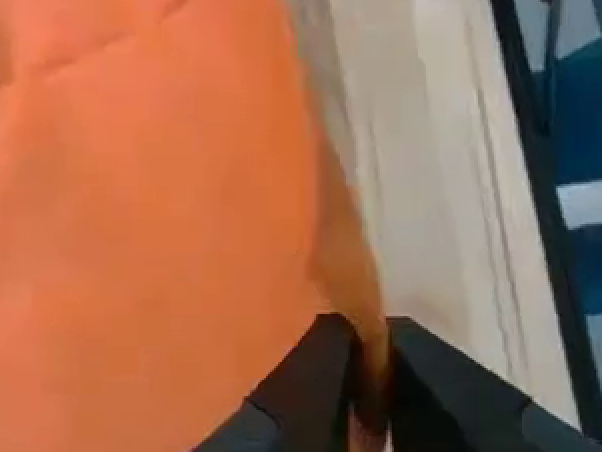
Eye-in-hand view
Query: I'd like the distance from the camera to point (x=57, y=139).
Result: About 195 mm
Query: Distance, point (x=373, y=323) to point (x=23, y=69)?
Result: About 148 mm
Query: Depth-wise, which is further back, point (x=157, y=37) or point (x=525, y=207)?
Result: Point (x=525, y=207)
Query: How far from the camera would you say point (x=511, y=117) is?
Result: About 306 mm
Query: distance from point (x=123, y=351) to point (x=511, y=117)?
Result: About 211 mm
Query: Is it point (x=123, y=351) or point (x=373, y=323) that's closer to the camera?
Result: Point (x=373, y=323)
